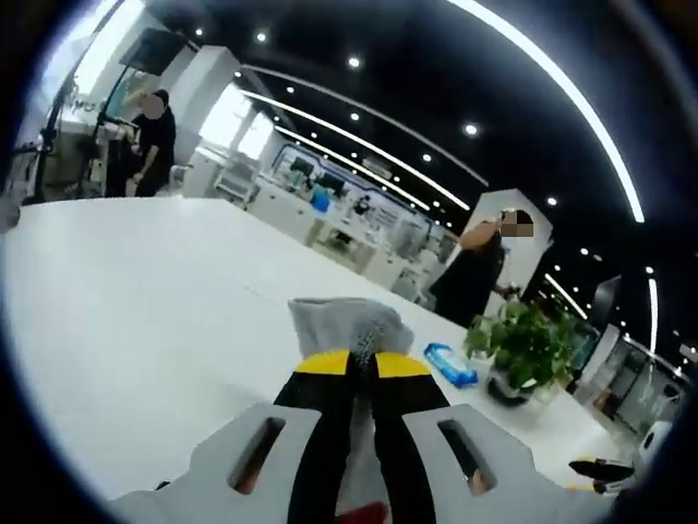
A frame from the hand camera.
Is it more than 0.2 m from the camera to the towel at 349,322? (yes/no) Answer: No.
Checking: how far is the spot at pixel 351,56 from my camera right now (meters)? Answer: 2.17
Is the spot at pixel 417,131 less than 8.1 m out from the lens? (yes/no) Answer: Yes.
How far into the scene is the spot at pixel 462,415, counting from the camera (meters)? Answer: 0.05
What depth would a depth sensor at the camera report for the spot at pixel 422,348 (meters)? Answer: 0.64
